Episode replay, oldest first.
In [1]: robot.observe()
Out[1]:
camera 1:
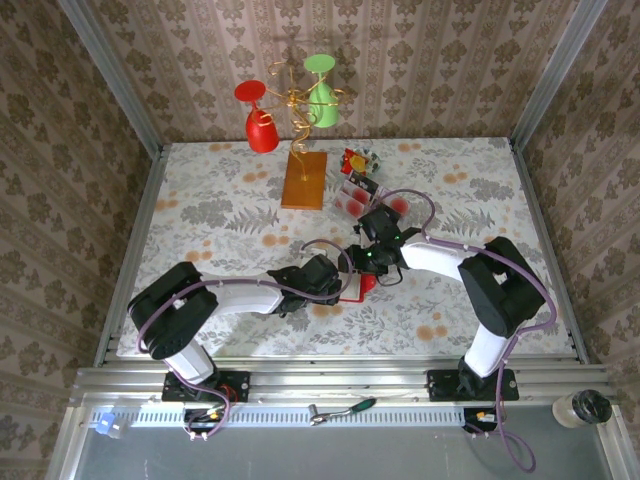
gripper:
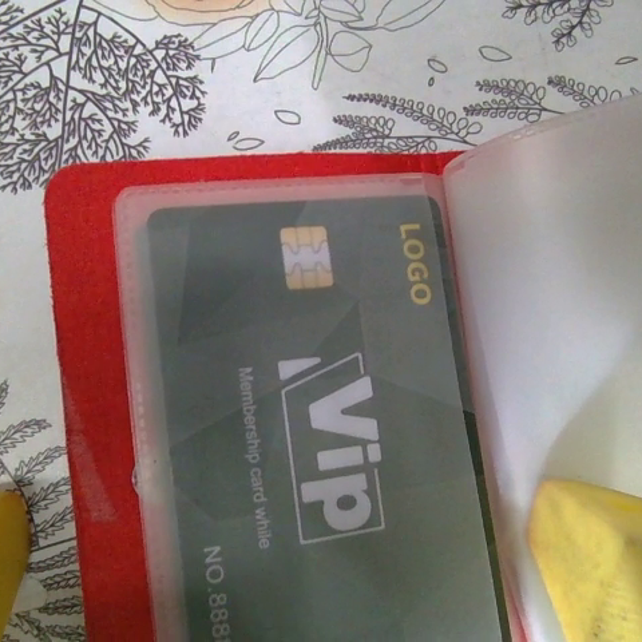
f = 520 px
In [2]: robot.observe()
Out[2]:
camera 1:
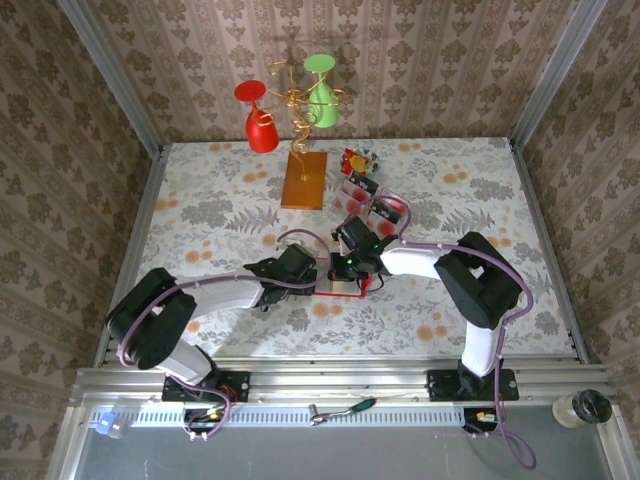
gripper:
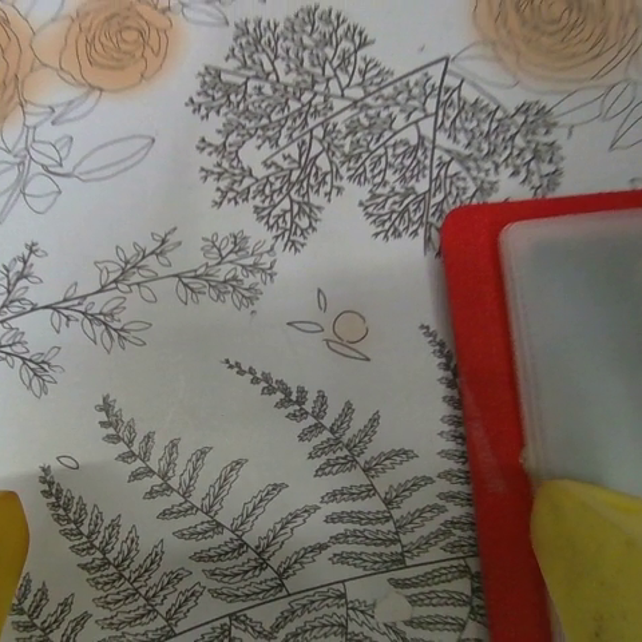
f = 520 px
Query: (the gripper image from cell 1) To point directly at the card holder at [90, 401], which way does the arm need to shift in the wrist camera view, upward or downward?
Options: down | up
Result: up
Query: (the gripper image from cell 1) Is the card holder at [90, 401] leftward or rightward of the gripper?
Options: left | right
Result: left
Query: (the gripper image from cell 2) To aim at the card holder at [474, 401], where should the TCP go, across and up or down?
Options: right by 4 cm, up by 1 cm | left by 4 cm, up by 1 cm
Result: right by 4 cm, up by 1 cm
